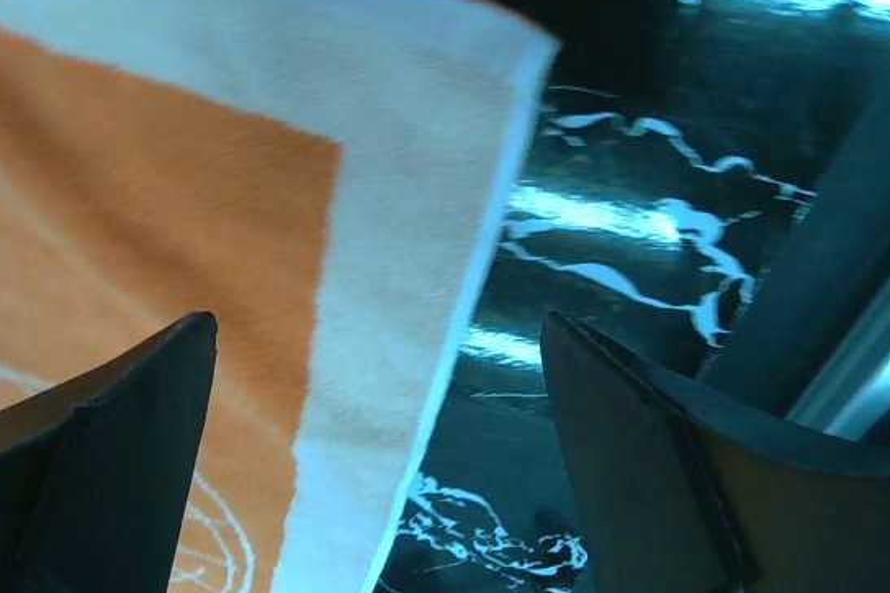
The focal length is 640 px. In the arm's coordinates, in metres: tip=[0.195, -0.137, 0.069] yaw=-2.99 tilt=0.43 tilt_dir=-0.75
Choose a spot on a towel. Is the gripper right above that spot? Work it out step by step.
Towel: pixel (143, 108)
Where the gripper would land: (430, 216)
Offset right in the image ≈ -0.092 m
Offset up in the image ≈ 0.027 m
Image right, in the arm's axes = (cos(yaw), sin(yaw)) = (cos(-2.99), sin(-2.99)) = (-0.989, -0.151)
Image up, in the arm's axes = (-sin(yaw), cos(yaw)) = (0.151, -0.989)
Move = offset right × image right + offset up × image up = -0.092 × (-0.989, -0.151) + 0.027 × (0.151, -0.989) = (0.095, -0.013) m
Goal = tip + move = (0.195, -0.137) + (0.095, -0.013) = (0.290, -0.150) m
Length of the move = √(0.095² + (-0.013)²) = 0.096 m
Lined up (within 0.02 m)? 0.096 ≥ 0.02, so no
